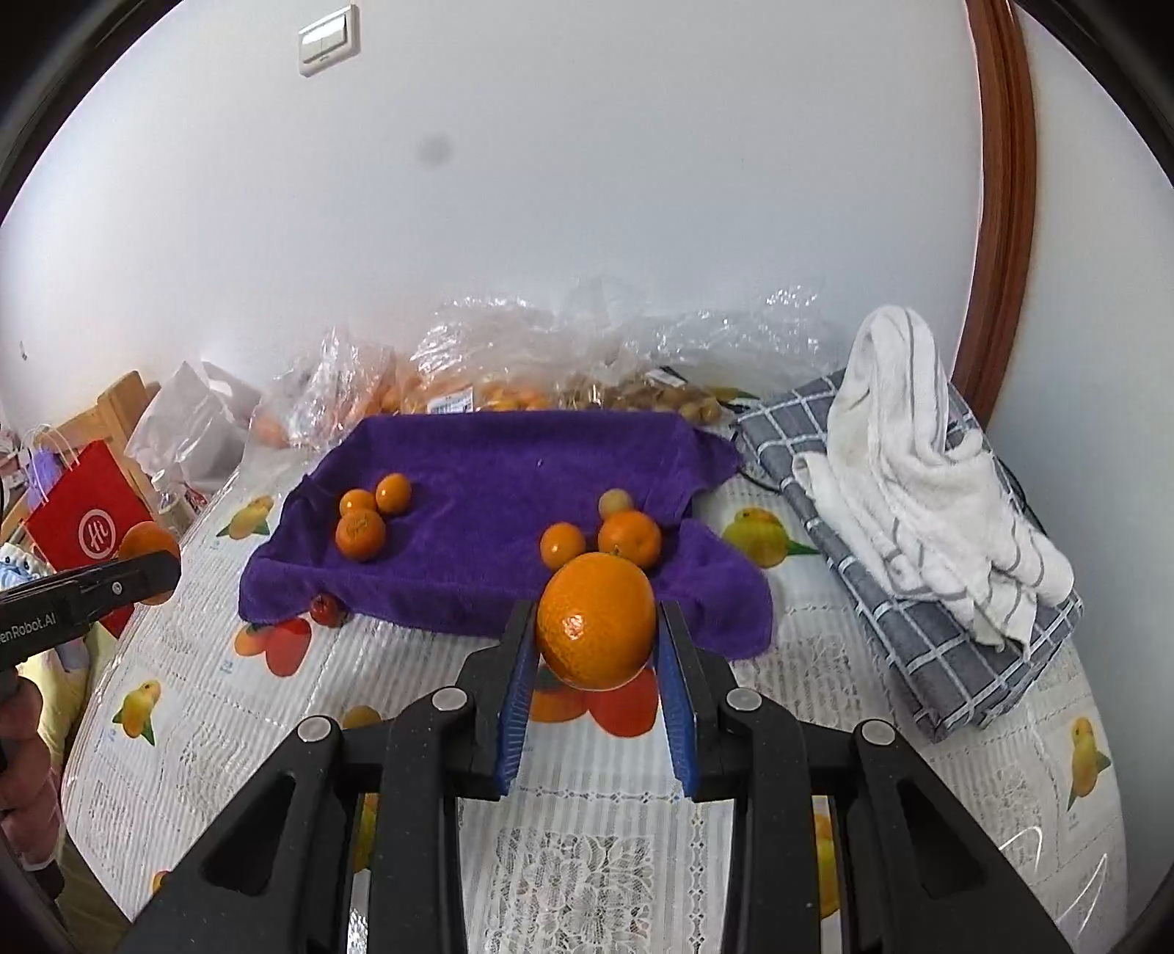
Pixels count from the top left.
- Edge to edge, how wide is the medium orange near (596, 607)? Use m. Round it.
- The medium orange near (596, 607): about 0.03 m.
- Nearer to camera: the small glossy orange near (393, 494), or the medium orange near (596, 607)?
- The nearer one is the medium orange.
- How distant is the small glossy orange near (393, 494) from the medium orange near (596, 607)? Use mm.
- Close to 296 mm.
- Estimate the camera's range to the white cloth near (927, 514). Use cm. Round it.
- Roughly 24 cm.
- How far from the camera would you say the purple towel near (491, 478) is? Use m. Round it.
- 0.39 m, roughly.
